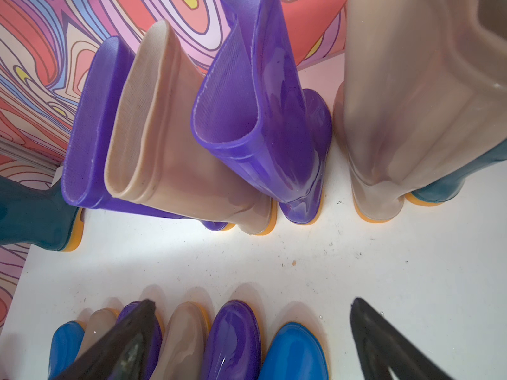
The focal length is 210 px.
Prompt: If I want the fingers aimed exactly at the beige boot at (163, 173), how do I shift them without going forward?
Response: left: 0.068 metres; up: 0.027 metres

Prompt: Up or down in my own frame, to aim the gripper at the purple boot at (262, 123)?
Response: up

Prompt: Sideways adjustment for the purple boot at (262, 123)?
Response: right: 0.004 metres

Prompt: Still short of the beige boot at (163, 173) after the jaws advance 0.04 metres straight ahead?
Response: yes

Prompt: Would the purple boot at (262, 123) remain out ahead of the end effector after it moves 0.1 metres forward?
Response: no

